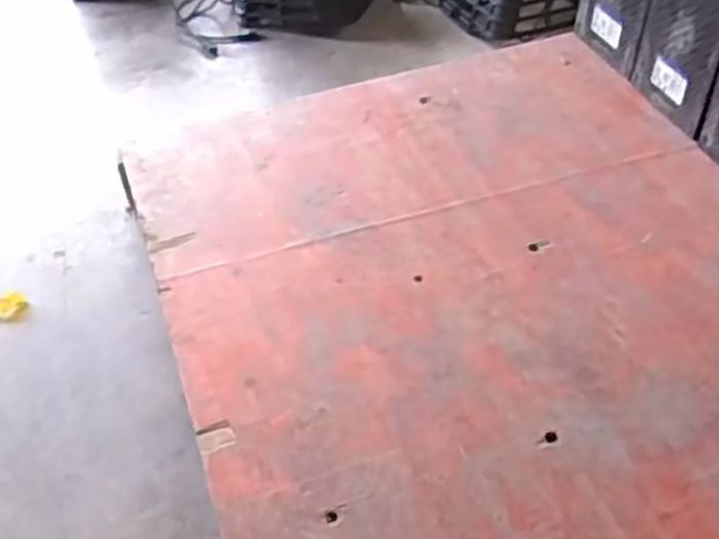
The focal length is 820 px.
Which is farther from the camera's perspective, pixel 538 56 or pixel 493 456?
pixel 538 56

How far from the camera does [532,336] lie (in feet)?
3.35

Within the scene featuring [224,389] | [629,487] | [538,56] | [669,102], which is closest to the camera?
[629,487]

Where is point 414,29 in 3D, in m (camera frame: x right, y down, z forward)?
(0.116, -0.507, 1.715)

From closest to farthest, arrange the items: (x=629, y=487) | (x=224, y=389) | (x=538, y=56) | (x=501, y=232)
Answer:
(x=629, y=487), (x=224, y=389), (x=501, y=232), (x=538, y=56)

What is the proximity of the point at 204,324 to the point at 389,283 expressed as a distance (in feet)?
0.81

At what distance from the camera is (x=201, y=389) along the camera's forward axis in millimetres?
997

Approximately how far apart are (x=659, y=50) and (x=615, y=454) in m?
0.70

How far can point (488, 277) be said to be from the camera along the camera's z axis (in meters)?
1.08

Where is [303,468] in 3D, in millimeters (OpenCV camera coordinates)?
(-61, 219, 905)

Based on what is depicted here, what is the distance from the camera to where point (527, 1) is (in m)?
1.69

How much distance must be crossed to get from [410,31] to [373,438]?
1.06 meters

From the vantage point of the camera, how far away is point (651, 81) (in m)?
1.32

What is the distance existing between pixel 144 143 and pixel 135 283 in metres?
0.24

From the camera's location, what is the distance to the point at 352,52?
1695 mm

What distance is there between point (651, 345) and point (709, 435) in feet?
0.43

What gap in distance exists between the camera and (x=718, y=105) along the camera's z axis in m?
1.19

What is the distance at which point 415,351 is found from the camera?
1.00 meters

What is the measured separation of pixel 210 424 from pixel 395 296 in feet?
0.96

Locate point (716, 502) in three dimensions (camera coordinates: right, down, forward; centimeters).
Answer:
(36.9, 24.1, 84.9)

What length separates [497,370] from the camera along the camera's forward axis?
3.232 ft

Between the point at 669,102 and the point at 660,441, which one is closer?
the point at 660,441

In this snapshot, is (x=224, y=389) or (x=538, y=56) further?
(x=538, y=56)
